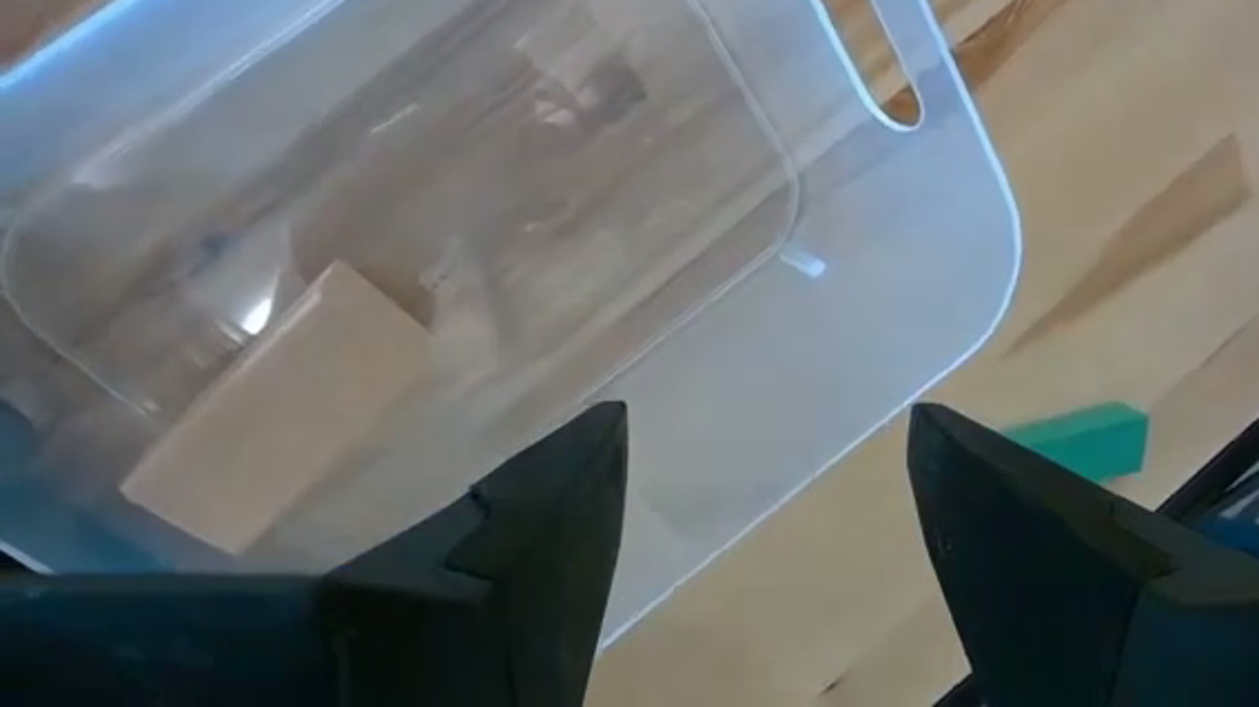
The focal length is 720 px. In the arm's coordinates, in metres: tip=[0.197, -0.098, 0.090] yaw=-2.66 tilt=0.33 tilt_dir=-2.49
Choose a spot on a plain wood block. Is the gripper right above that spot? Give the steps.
Plain wood block: pixel (333, 364)
Going straight down, the gripper lands at: (628, 278)
Error right in the image: about -0.075 m
Error up in the image: about -0.007 m
Image right, in the arm's axes = (cos(yaw), sin(yaw)) = (cos(-2.66), sin(-2.66)) = (-0.886, -0.463)
Image up, in the arm's axes = (-sin(yaw), cos(yaw)) = (0.463, -0.886)
Move = error right * image right + error up * image up = -0.075 * (-0.886, -0.463) + (-0.007) * (0.463, -0.886) = (0.063, 0.041) m
Target = tip + move = (0.197, -0.098) + (0.063, 0.041) = (0.260, -0.057) m
Length of the move = sqrt(0.063^2 + 0.041^2) = 0.075 m
Lined up (within 0.02 m)? 0.075 >= 0.02, so no
